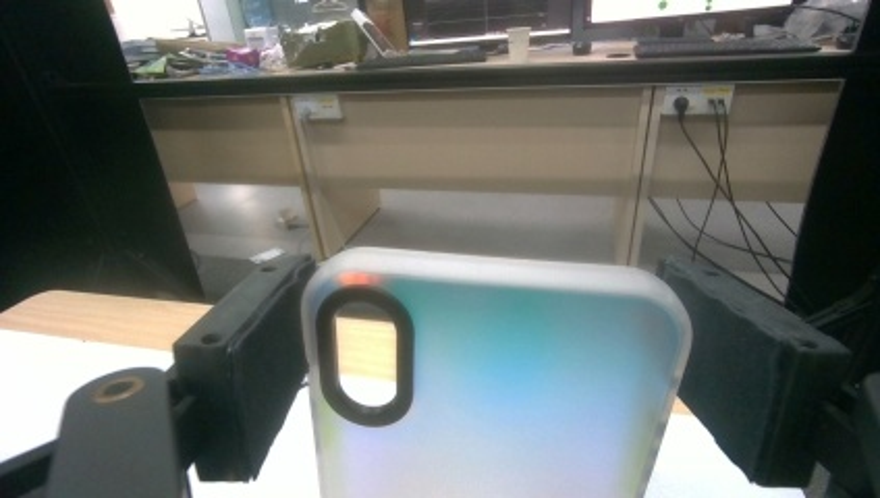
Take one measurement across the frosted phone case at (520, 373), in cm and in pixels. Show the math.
Physical size ≈ 6.5 cm
Edge pixels: (310, 373), (679, 373)
Apparent size = 679 − 310 = 369 px
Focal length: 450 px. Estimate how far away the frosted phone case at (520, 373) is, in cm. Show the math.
Distance = focal length × physical size ÷ apparent size = 450 × 6.5 ÷ 369 = 7.9 cm
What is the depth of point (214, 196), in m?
2.665
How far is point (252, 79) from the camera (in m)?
1.162
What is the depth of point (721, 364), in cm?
8.2
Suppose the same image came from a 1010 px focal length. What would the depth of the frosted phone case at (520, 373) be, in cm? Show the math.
Distance = focal length × physical size ÷ apparent size = 1010 × 6.5 ÷ 369 = 17.8 cm
